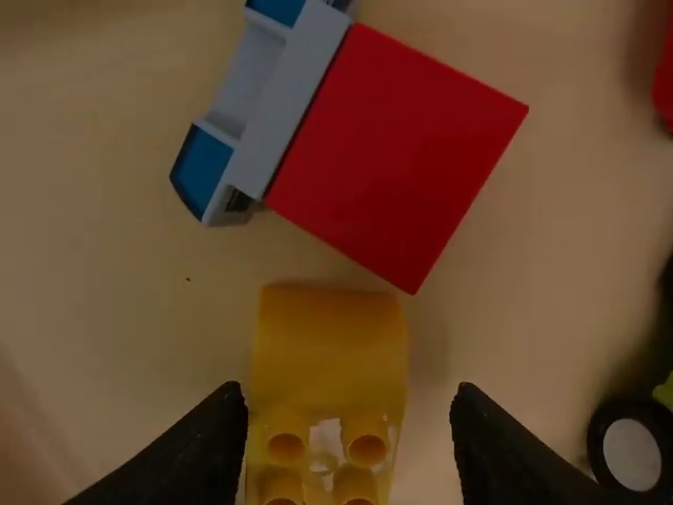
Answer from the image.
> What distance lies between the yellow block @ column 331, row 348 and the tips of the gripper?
Roughly 1.9 centimetres
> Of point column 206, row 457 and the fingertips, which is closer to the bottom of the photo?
Point column 206, row 457
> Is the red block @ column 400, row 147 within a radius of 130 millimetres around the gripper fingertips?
Yes
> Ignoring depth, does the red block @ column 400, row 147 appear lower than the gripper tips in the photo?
No
